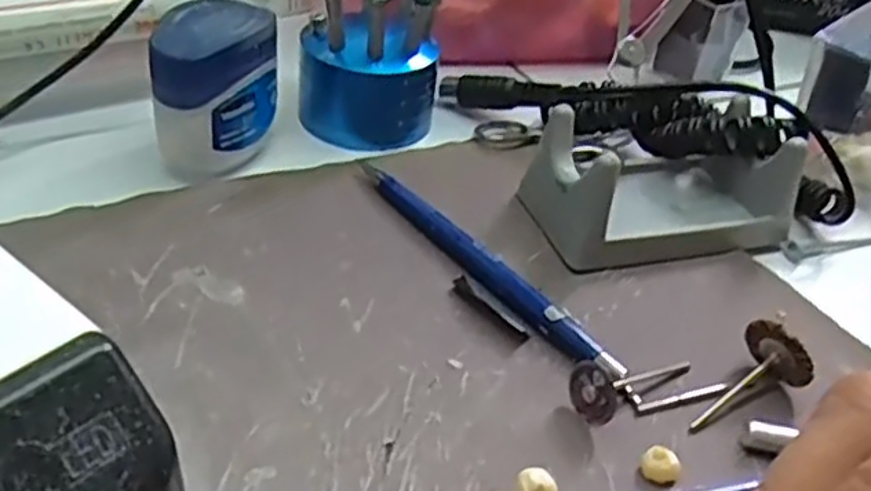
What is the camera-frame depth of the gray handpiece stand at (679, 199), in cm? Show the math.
Edges: (520, 181), (791, 219)
True span across the view ≈ 10.5 cm
Span in pixels = √((791 − 520)² + (219 − 181)²) = 274 px
Focal length ≈ 840 px
Distance = focal length × true span / span in pixels = 840 × 10.5 / 274 = 32.2 cm
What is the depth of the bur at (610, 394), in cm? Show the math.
Edges: (573, 368), (689, 369)
True span across the view ≈ 3.6 cm
Span in pixels = √((689 − 573)² + (369 − 368)²) = 116 px
Distance = focal length × true span / span in pixels = 840 × 3.6 / 116 = 26.1 cm
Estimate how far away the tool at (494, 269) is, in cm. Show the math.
Edges: (362, 164), (624, 376)
True span across the view ≈ 11.8 cm
Span in pixels = √((624 − 362)² + (376 − 164)²) = 337 px
Distance = focal length × true span / span in pixels = 840 × 11.8 / 337 = 29.4 cm
